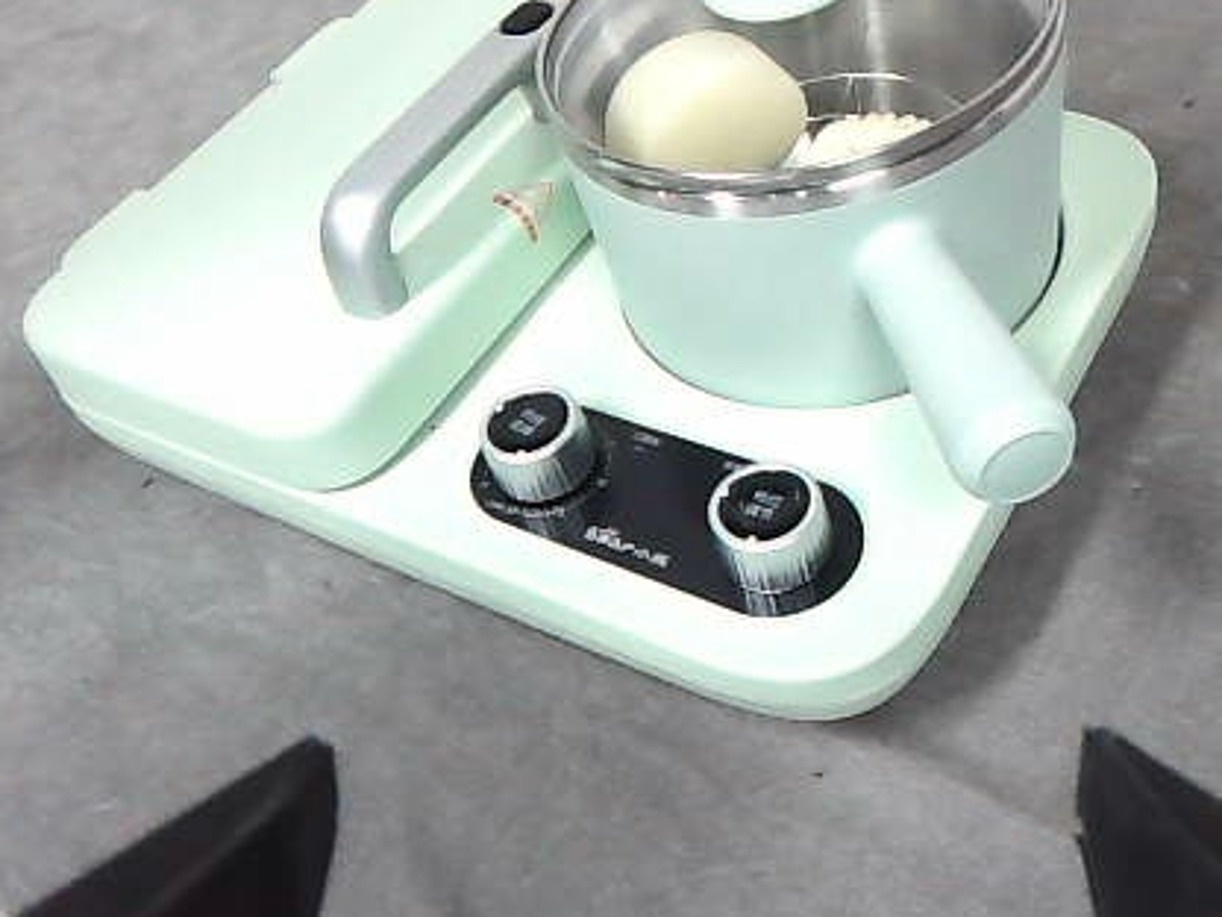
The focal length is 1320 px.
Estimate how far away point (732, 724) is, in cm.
41.2
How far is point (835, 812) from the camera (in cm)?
38.7
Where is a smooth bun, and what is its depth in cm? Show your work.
Pixel: (703, 104)
Edges: (609, 101), (806, 101)
Span in the image = 806 − 609 = 197 px
Actual span ≈ 6.3 cm
Depth = focal length × actual span ÷ span in the image = 1320 × 6.3 ÷ 197 = 42.2 cm
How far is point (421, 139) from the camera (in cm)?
43.0
